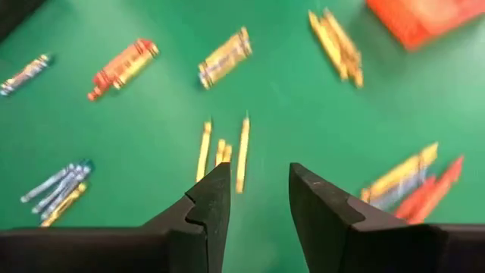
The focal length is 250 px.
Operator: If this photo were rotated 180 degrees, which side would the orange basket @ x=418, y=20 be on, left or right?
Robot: Left.
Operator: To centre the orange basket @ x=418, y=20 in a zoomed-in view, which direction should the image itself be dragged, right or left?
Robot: Left.
